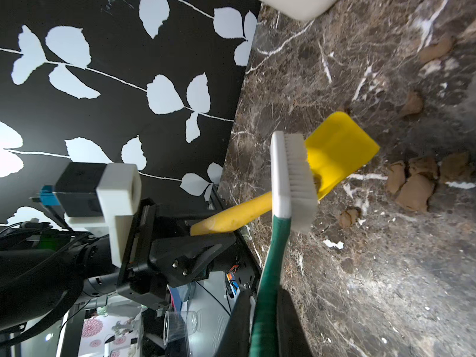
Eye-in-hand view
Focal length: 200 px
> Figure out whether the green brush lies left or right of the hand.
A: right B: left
A: right
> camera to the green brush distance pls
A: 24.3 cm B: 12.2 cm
B: 12.2 cm
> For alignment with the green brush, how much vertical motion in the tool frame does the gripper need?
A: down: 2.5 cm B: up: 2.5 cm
B: up: 2.5 cm
